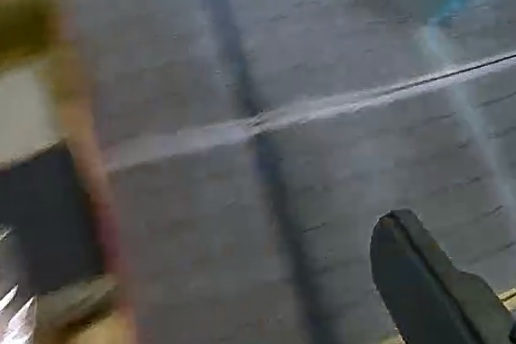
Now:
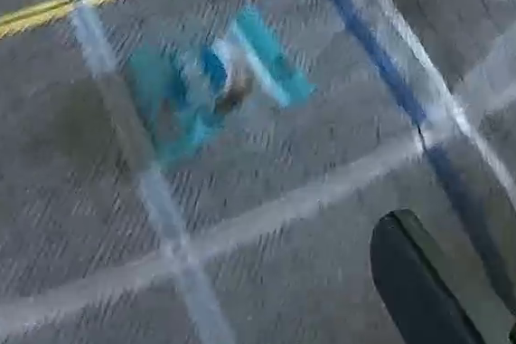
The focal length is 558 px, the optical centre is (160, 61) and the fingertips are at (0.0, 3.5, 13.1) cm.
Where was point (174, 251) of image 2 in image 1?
[446, 73]
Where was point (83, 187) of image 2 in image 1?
[384, 31]
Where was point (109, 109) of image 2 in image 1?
out of view
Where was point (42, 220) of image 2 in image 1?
[359, 47]
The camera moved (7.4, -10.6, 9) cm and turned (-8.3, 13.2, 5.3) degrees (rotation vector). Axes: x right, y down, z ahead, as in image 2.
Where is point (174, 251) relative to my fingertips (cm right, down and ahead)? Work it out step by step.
Same point in image 1: (446, 73)
Lens distortion: noticeable, but triangulation still works here
Without the rotation = (446, 73) rotated by (8.3, -13.2, -5.3) degrees = (297, -25)
Disparity in y = -25 − 251 = -276 px
Pixels from centre = -25 − 61 = -86 px
Depth = (focal length × move down − pixels from centre × move ahead) / disparity = (558 × (-10.6) − (-86) × 9) / (-276) = (-5914.8 − (-774)) / (-276) = -5140.8 / (-276) = 18.6 cm
Right of the camera ≈ 0.5 cm
Down from the camera ≈ 6.6 cm
Offset = (right, down, depth) − fingertips = (0.5, 6.6, 18.6) − (0.0, 3.5, 13.1) = (0.5, 3.1, 5.5) cm
Would the fingertips close on that exact spot? no
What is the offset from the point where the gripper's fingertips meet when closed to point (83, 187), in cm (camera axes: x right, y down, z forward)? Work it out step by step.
Same point in image 1: (384, 31)
Lens distortion: noticeable, but triangulation still works here
Without the rotation = (384, 31) rotated by (8.3, -13.2, -5.3) degrees = (241, -61)
Disparity in y = -61 − 187 = -248 px
Pixels from centre = -61 − 61 = -122 px
Depth = (focal length × move down − pixels from centre × move ahead) / disparity = (558 × (-10.6) − (-122) × 9) / (-248) = (-5914.8 − (-1098)) / (-248) = -4816.8 / (-248) = 19.4 cm
Right of the camera ≈ -2.8 cm
Down from the camera ≈ 4.5 cm
Offset = (right, down, depth) − fingertips = (-2.8, 4.5, 19.4) − (0.0, 3.5, 13.1) = (-2.8, 1.0, 6.3) cm
Would the fingertips close on that exact spot? no
